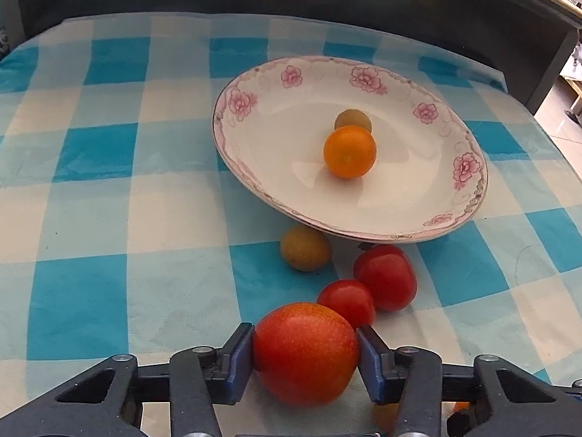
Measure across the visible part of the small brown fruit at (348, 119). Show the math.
True span ≈ 2.4 cm
Endpoints: (336, 118), (371, 121)
Apparent span = √((371 − 336)² + (121 − 118)²) = 35 px
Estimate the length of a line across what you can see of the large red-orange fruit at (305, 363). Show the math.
True span ≈ 4.0 cm
Endpoints: (305, 302), (305, 406)
Apparent span = 406 − 302 = 104 px
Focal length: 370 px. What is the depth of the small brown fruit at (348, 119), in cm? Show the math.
Distance = focal length × true span / apparent span = 370 × 2.4 / 35 = 25.4 cm
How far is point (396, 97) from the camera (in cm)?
27.6
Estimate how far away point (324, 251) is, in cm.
18.7
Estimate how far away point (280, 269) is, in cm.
19.4
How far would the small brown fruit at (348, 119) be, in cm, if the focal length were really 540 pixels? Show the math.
Distance = focal length × true span / apparent span = 540 × 2.4 / 35 = 37.0 cm
